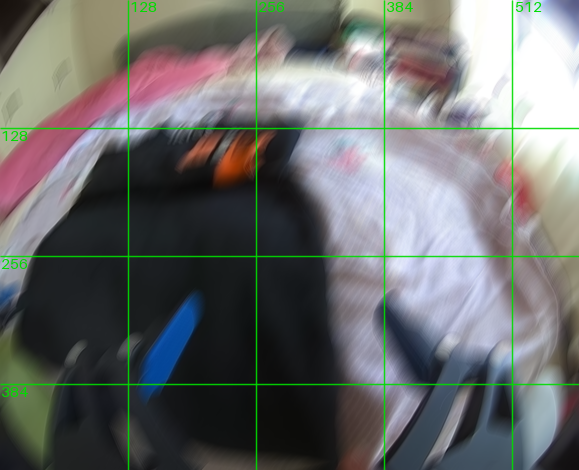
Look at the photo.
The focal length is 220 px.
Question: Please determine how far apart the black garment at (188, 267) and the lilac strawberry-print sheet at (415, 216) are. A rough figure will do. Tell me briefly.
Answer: That's roughly 9 in.

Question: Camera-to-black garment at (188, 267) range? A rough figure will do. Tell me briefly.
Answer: Estimated at 7 in.

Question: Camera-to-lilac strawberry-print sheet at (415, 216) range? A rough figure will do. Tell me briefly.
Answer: It's 8 in away.

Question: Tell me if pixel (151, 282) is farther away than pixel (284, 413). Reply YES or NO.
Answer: YES

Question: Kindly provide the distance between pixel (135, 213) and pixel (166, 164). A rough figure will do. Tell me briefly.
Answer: It comes to 3 in.

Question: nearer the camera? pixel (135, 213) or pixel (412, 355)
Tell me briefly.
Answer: Pixel (412, 355), I think.

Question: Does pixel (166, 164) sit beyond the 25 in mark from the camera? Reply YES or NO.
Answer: NO

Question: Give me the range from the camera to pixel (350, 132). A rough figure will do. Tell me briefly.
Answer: Roughly 13 in from the viewpoint.

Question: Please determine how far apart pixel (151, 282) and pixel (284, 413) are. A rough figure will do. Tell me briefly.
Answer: About 6 in.

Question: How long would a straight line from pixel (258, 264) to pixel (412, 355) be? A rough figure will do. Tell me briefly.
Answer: Estimated: 5 in.

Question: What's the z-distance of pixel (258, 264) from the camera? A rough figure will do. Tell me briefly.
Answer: I'd say 7 in.

